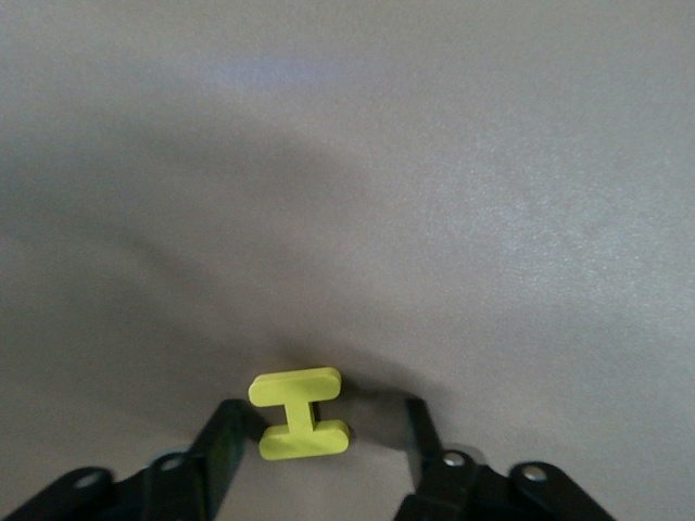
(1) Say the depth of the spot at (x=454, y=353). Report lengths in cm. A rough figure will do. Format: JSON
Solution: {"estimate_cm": 15}
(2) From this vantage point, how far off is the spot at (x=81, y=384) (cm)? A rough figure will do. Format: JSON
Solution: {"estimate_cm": 15}
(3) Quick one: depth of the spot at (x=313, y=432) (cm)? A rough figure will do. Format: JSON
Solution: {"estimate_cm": 15}
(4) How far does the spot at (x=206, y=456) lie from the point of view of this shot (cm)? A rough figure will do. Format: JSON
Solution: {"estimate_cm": 12}
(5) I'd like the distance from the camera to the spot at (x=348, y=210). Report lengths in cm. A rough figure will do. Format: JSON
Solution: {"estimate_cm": 14}
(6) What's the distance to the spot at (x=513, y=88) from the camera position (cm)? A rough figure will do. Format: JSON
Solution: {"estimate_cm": 14}
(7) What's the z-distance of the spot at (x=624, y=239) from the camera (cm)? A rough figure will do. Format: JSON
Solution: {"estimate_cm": 14}
